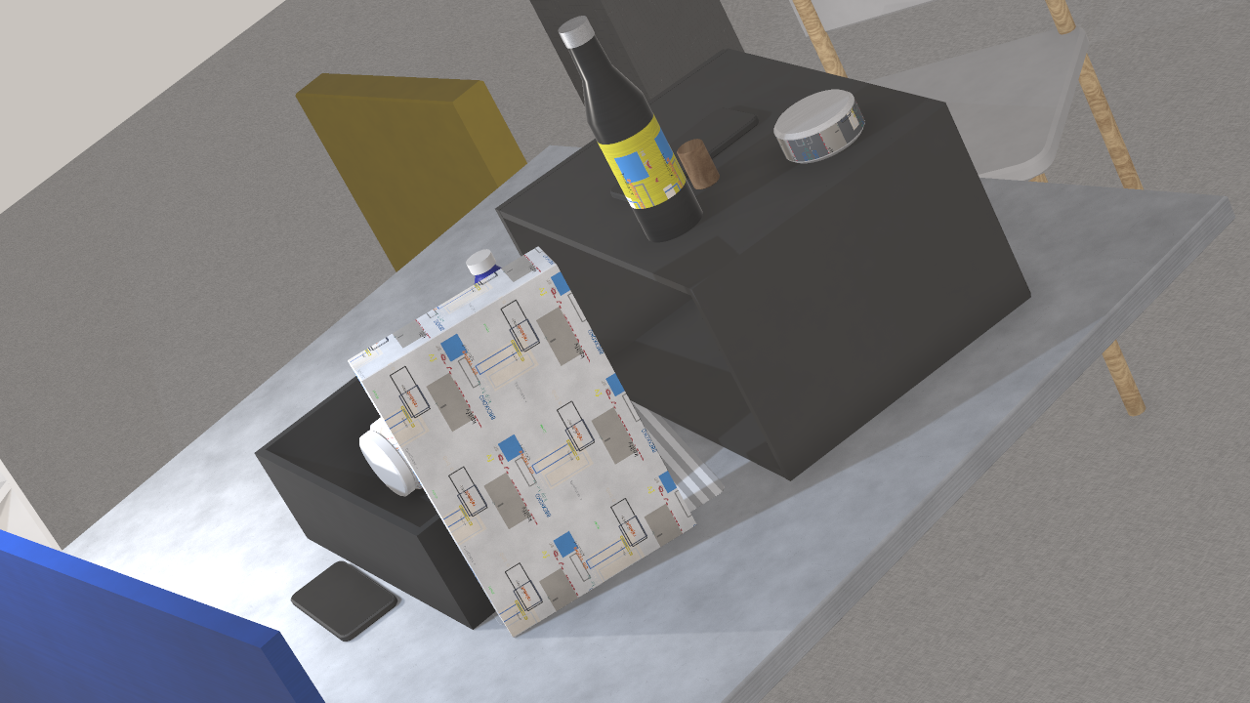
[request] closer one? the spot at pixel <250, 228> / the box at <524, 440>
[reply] the box at <524, 440>
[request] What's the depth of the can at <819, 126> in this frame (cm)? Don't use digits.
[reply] two hundred fifty-nine centimetres
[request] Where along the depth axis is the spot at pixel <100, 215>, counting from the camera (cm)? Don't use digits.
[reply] six hundred eighty-nine centimetres
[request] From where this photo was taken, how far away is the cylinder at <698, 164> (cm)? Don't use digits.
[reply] two hundred sixty-six centimetres
